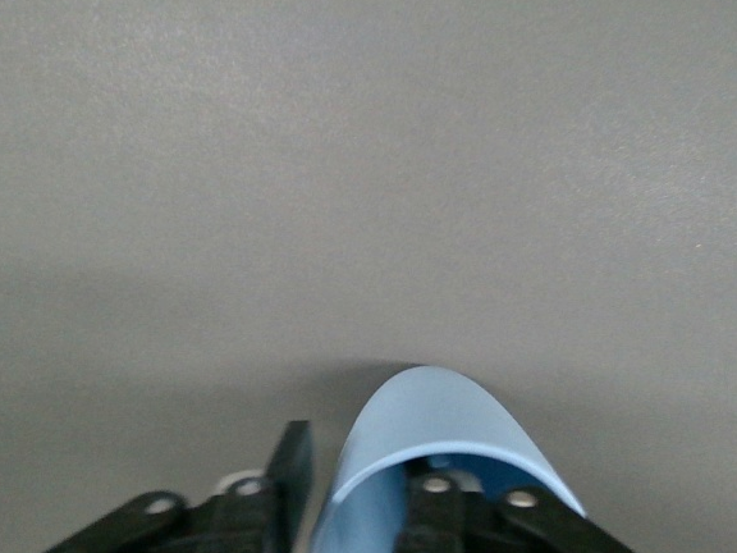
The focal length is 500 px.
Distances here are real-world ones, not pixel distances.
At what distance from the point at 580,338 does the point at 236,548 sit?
18.7cm

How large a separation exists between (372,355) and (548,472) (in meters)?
0.120

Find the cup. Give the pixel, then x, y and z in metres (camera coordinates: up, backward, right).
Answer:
(422, 412), at (-0.042, -0.152, 0.017)

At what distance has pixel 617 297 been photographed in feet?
0.747

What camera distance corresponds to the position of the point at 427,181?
0.224 meters

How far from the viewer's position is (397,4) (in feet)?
0.715

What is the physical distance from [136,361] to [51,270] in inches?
2.19

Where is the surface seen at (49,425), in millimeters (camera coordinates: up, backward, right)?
(-70, -235, -149)

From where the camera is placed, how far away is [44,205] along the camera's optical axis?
22.7 centimetres

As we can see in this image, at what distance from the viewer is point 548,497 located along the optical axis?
0.108 metres

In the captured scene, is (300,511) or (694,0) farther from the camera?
(694,0)

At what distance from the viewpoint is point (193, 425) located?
235 millimetres

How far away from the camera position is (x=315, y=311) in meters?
0.230

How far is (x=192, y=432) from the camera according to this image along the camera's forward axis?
0.235m

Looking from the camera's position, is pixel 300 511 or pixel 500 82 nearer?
pixel 300 511

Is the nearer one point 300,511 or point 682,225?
point 300,511

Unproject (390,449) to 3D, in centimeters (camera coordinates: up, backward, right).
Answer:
(-4.5, -12.8, 0.6)

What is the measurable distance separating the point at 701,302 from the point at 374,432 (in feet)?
0.585
